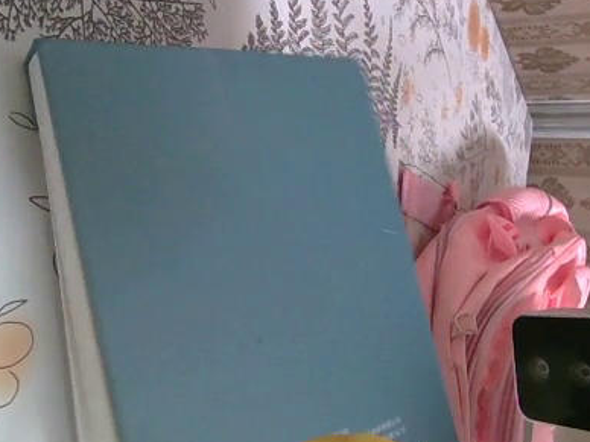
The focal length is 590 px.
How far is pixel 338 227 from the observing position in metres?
0.166

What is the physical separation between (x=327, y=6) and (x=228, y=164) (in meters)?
0.140

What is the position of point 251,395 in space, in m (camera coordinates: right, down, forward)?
(-0.010, 0.041, 0.137)

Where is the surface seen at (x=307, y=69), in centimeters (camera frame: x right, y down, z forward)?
(0.4, -4.3, 17.1)

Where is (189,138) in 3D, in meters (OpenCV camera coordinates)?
(-0.025, -0.019, 0.142)

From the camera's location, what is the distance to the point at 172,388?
126mm

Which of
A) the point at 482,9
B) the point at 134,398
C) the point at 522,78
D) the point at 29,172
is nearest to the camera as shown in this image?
the point at 134,398

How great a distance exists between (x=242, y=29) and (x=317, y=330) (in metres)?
0.111

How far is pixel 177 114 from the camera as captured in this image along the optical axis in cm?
14.2

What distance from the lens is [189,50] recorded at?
0.148 metres

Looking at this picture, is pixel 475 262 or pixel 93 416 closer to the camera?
pixel 93 416

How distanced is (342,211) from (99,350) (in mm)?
77

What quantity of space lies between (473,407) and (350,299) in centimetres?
16.4

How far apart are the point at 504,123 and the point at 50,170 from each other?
1.812ft

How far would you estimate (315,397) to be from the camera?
0.486 ft

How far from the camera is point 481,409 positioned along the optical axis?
0.979 ft

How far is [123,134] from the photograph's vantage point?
0.436ft

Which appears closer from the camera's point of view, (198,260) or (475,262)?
(198,260)

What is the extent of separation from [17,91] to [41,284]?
0.045 m

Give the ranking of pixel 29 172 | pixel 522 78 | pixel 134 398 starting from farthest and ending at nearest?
pixel 522 78, pixel 29 172, pixel 134 398

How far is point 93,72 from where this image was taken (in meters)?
0.132

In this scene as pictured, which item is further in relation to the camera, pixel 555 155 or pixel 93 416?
pixel 555 155

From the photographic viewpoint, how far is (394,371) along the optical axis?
0.551ft
